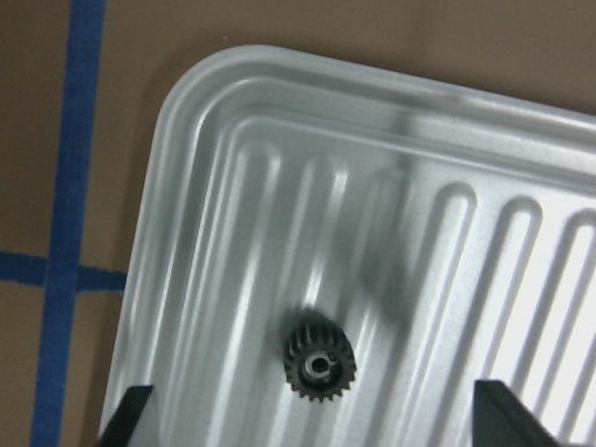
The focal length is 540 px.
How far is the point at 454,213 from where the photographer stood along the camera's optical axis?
0.545 ft

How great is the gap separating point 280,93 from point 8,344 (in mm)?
119

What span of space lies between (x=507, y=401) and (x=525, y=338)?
0.045 metres

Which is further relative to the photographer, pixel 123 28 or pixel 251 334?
pixel 251 334

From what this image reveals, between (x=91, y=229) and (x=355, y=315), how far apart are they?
0.284 ft

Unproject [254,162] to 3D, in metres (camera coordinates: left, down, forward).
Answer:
(0.013, -0.018, 0.161)

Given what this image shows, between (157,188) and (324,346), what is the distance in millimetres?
68

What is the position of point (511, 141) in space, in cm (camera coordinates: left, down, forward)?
(-6.2, -2.4, 16.1)

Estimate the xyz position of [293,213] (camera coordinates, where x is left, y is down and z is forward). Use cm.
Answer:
(0.1, -0.3, 16.5)

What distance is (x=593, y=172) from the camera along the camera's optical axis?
16.4 cm

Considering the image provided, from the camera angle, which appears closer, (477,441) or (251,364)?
(477,441)

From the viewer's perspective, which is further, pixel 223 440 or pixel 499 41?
pixel 223 440

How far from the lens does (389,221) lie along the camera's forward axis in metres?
0.166

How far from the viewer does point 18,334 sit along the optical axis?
0.174m

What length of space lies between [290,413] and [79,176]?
0.333 feet

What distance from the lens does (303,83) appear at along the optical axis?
0.155 meters

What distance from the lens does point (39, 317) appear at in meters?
0.173

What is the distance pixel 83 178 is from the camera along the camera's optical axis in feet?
0.536

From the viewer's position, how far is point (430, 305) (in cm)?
17.3

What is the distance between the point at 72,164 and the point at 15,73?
3.1cm

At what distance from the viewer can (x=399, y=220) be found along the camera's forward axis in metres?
0.166
